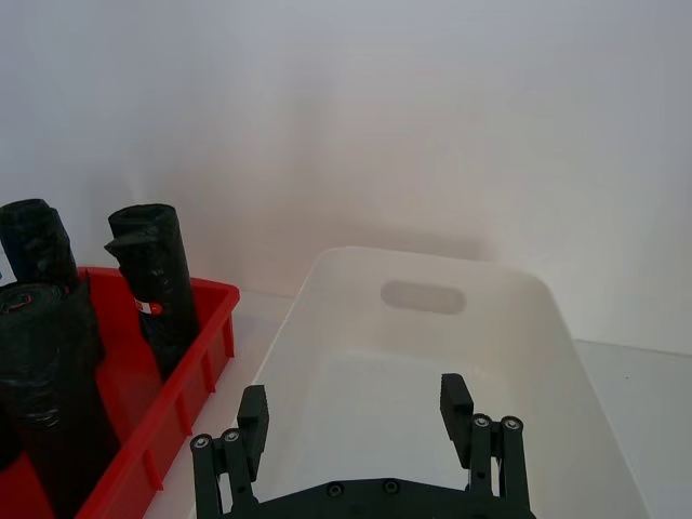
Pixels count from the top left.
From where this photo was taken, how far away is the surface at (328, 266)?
38.0 cm
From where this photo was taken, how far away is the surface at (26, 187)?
50.9 cm
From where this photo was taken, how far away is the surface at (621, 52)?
33.6 cm
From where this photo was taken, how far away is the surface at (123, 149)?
46.2 cm
